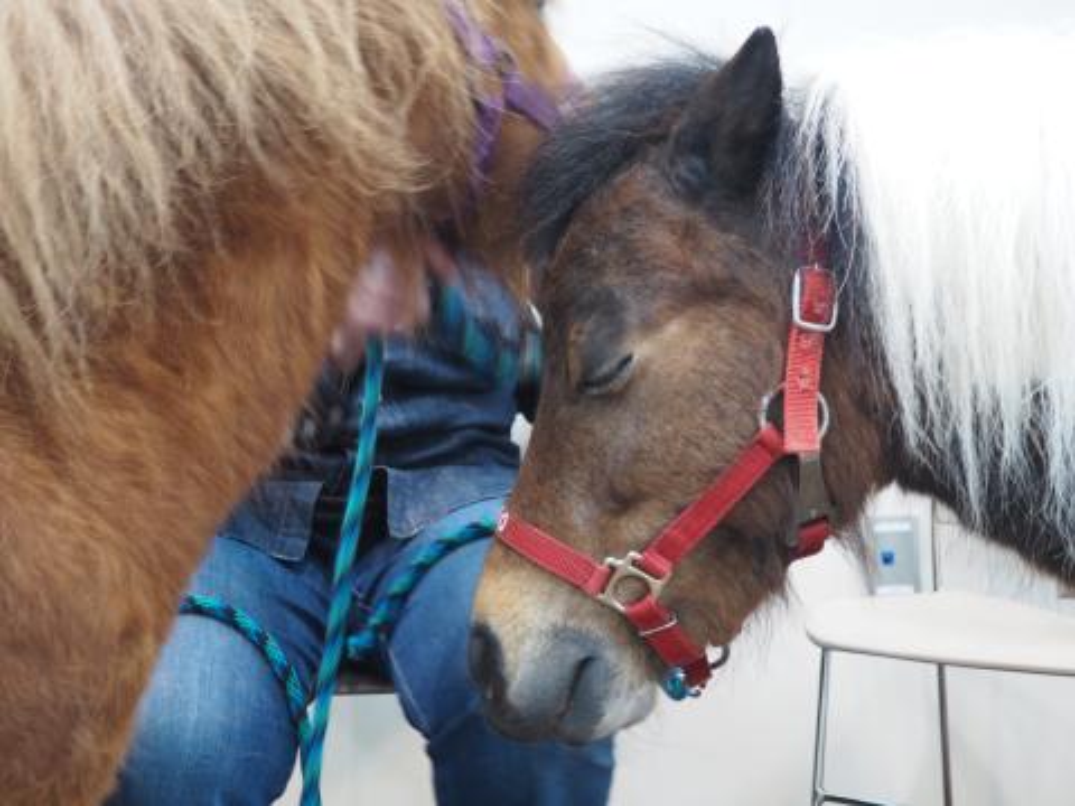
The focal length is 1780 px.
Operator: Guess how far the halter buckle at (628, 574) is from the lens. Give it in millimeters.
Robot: The halter buckle at (628, 574) sits about 1079 millimeters away.
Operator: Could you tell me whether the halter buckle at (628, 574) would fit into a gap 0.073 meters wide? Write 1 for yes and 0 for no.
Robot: 1
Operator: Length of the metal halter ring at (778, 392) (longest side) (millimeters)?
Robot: It's about 42 millimeters long.
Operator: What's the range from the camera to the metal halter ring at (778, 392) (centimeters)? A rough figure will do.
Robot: Approximately 106 centimeters.
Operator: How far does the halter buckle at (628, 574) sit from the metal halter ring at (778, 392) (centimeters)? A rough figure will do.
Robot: Roughly 14 centimeters in a straight line.
